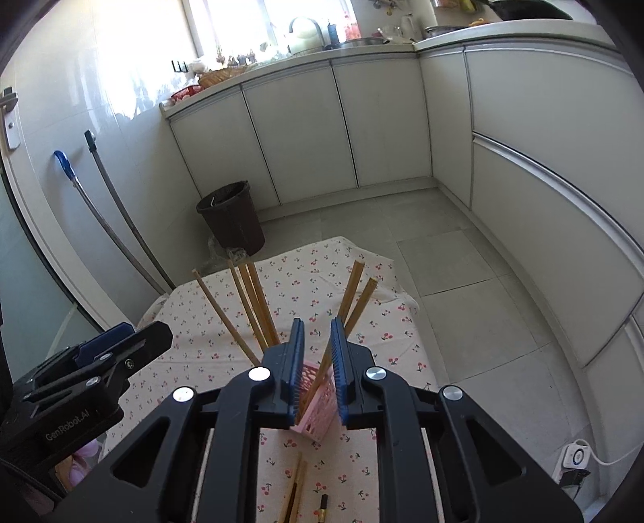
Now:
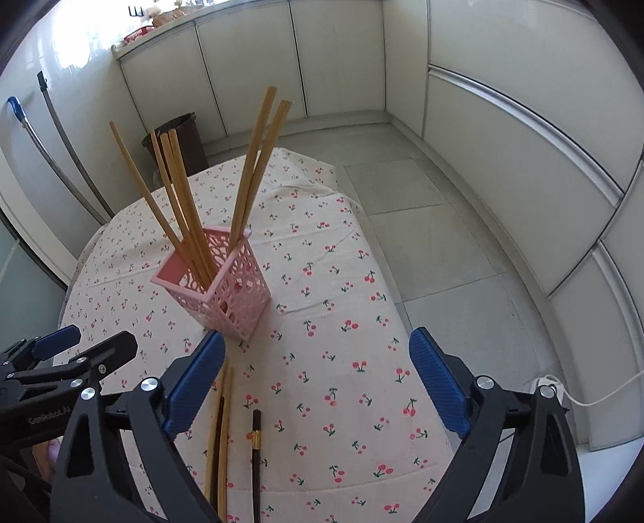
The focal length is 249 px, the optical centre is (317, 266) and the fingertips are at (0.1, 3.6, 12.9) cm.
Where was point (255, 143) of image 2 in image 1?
[348, 298]
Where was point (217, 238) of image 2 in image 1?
[306, 372]
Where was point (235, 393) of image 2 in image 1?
[307, 481]
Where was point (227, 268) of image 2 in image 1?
[315, 403]
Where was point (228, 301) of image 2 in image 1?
[312, 422]
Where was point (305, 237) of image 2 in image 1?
[370, 349]
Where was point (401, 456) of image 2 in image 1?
out of view
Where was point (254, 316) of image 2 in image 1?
[327, 423]
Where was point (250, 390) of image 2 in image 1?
[320, 479]
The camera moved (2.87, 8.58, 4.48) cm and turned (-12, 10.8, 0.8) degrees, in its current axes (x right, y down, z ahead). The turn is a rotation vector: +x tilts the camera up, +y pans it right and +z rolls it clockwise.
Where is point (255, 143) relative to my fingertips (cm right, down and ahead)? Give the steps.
In image 1: (348, 298)
Lens distortion: too large to triangulate
Depth by eye ≈ 16.3 cm
Right of the camera ≈ -4.6 cm
Down from the camera ≈ -9.0 cm
From the fingertips = (right, down, depth) - fingertips = (-4.6, -9.0, 16.3) - (0.1, 3.6, 12.9) = (-4.7, -12.6, 3.4) cm
Between the fingers? no
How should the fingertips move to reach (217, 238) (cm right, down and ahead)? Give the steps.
In image 1: (306, 372)
Lens distortion: too large to triangulate
Depth by eye ≈ 23.1 cm
Right of the camera ≈ -9.9 cm
Down from the camera ≈ -2.7 cm
From the fingertips = (right, down, depth) - fingertips = (-9.9, -2.7, 23.1) - (0.1, 3.6, 12.9) = (-10.0, -6.3, 10.2) cm
Between the fingers? no
